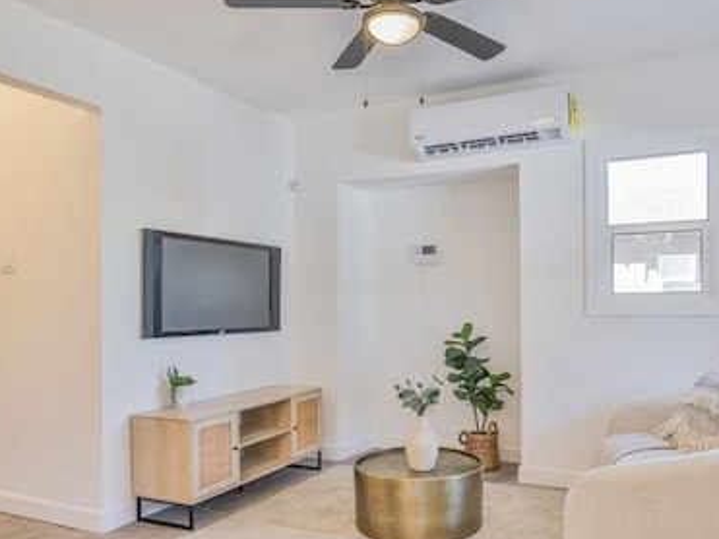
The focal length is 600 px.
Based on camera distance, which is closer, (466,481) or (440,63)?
(466,481)

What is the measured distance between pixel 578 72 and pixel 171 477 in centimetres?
345

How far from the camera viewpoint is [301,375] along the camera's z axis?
15.8 ft

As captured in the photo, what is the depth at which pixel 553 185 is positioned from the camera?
3.86 m

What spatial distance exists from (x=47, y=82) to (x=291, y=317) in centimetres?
229

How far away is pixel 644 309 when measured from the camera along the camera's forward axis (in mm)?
3528

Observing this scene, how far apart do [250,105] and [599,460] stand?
3.39 metres

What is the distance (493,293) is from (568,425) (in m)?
1.21

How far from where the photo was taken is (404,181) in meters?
4.58

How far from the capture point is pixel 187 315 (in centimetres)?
384

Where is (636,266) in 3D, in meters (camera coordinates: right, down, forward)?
(1.74, -0.01, 3.60)

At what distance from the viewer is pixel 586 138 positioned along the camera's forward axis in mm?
3769

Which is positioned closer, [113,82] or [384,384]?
[113,82]

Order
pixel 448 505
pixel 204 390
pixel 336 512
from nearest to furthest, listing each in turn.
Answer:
pixel 448 505 → pixel 336 512 → pixel 204 390

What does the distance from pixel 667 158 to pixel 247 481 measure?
10.6 ft

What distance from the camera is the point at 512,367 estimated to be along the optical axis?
4.41 meters

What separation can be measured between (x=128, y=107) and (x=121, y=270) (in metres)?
0.94

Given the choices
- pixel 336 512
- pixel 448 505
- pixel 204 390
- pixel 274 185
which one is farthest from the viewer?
pixel 274 185

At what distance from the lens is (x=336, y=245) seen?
473 cm

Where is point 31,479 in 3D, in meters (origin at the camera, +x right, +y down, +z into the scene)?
(-1.88, 1.23, 3.57)

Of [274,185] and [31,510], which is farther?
[274,185]

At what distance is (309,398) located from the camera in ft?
14.2

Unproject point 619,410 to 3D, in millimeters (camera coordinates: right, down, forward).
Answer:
(1543, 834, 3360)
